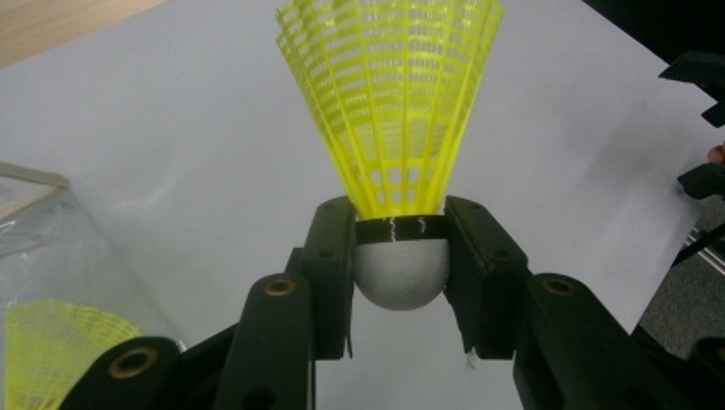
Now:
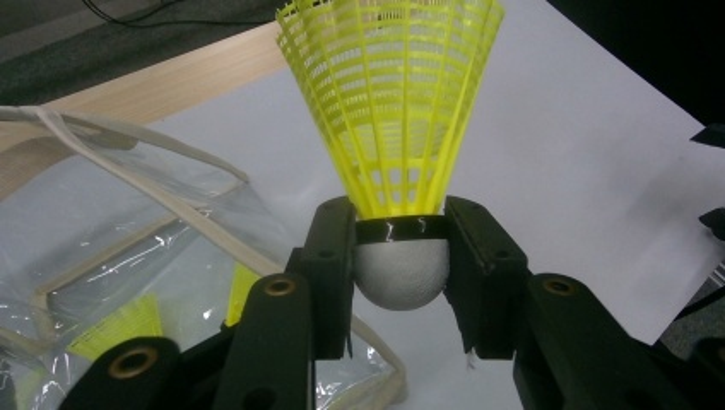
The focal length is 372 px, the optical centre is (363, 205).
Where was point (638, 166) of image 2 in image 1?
[596, 116]
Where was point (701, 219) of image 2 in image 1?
[683, 179]
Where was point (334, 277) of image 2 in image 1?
on the gripper
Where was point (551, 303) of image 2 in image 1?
on the gripper
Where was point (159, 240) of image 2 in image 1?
out of view
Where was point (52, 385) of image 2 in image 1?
out of view
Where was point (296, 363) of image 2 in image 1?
on the gripper
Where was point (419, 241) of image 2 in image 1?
moved
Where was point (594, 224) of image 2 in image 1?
[550, 194]
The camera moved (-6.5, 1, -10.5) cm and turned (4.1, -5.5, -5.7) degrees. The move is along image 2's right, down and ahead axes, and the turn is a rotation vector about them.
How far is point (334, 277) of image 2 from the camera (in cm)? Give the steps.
Same point in image 1: it moves with the camera, so can't triangulate
Estimated depth ≈ 7.5 cm
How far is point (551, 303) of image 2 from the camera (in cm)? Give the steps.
Same point in image 1: it moves with the camera, so can't triangulate
Estimated depth ≈ 6.6 cm
